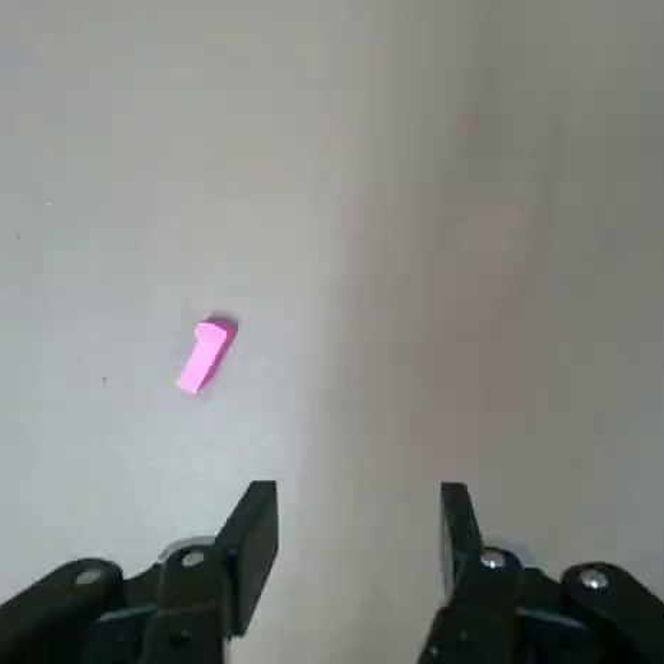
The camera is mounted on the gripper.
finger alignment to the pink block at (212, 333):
3.2 inches to the left, then 1.3 inches up
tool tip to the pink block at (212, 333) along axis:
4.9 inches
